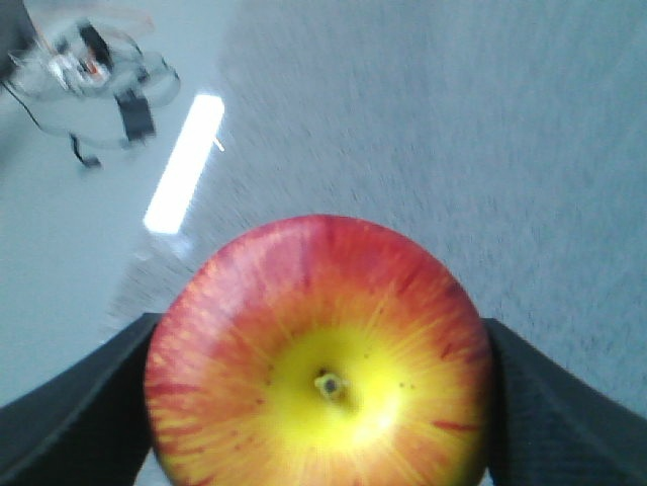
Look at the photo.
Of the two, the point at (505, 140) and the point at (142, 157), which is closest to the camera? Answer: the point at (505, 140)
What is the distance between the camera and the point at (173, 42)? Answer: 2.24m
What's the as-the-crow-flies distance from the point at (429, 193) to the point at (505, 140)? Answer: 0.14m
